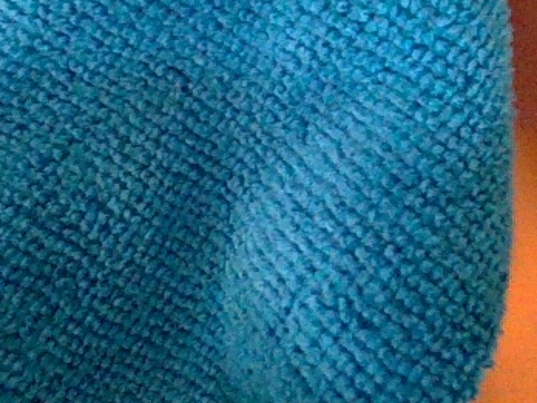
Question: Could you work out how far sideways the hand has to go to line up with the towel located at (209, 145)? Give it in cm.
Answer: left by 1.0 cm

